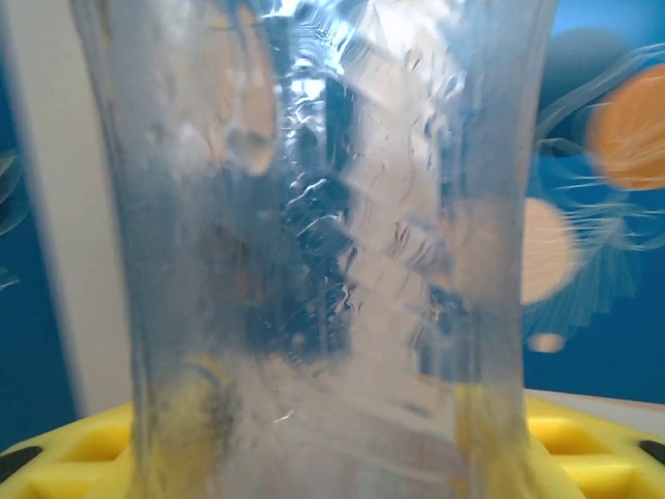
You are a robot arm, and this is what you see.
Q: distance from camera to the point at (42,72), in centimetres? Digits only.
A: 36.6
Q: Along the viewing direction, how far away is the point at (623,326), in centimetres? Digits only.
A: 60.9
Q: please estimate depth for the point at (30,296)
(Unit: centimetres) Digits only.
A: 39.5
